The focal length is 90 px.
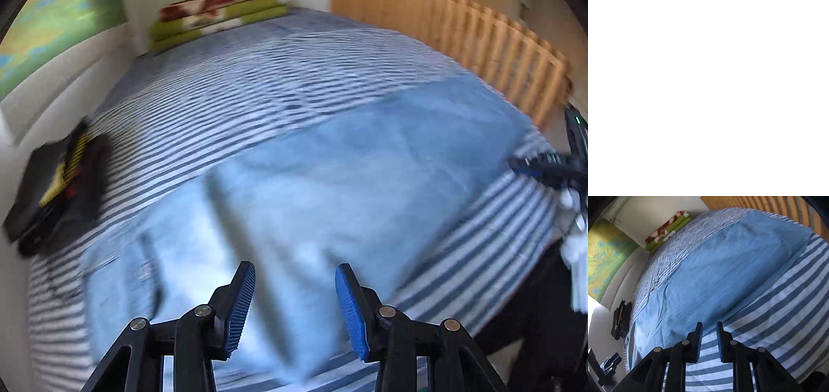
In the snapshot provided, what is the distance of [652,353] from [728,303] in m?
0.126

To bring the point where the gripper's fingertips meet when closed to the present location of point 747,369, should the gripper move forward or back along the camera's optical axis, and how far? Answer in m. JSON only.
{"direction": "back", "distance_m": 0.085}

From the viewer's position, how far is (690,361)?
0.203ft

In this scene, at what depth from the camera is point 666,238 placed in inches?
38.66

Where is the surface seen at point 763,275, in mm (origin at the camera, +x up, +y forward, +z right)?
(39, 130, 90)

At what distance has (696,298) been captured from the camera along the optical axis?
0.178 meters

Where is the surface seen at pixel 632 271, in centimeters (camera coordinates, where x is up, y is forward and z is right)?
(36.3, 88.2, -99.4)

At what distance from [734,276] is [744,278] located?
19 mm

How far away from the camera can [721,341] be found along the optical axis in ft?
0.255

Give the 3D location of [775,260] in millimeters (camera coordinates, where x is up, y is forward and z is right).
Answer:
(68, 121, 116)

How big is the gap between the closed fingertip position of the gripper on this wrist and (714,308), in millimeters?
35

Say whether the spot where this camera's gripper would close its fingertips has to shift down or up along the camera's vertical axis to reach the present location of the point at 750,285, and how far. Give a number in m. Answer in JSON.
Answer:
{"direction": "up", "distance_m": 0.059}

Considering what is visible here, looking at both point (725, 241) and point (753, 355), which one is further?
point (725, 241)

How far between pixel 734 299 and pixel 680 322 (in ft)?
0.374

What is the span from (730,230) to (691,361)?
307 mm

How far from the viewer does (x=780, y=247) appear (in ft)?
0.379

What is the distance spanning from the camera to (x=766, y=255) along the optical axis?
12.9 centimetres

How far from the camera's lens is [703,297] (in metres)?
0.170

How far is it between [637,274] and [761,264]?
4.383 ft

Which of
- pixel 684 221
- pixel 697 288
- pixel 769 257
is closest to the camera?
pixel 769 257

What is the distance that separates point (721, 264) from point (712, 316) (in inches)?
3.94

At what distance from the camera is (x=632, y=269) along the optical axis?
873 mm

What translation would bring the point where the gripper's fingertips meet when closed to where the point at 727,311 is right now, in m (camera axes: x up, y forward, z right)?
(0.016, 0.020, 0.029)

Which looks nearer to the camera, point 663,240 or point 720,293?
point 720,293

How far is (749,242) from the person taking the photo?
0.157 m

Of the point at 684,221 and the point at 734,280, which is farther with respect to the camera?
the point at 684,221

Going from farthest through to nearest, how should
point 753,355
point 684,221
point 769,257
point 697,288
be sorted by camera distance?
1. point 684,221
2. point 697,288
3. point 769,257
4. point 753,355
